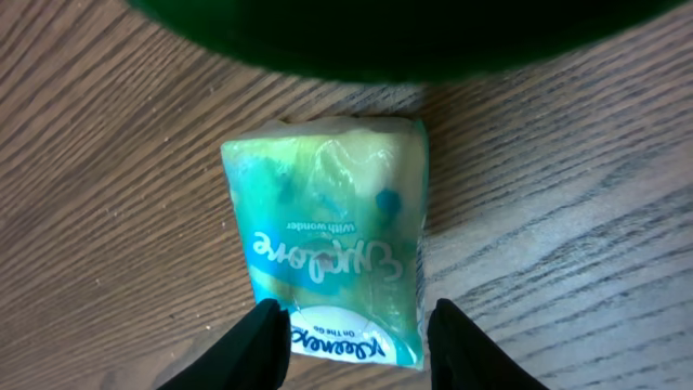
Prompt: fingers to the green packet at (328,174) how far
Response: Roughly 4.0 centimetres.

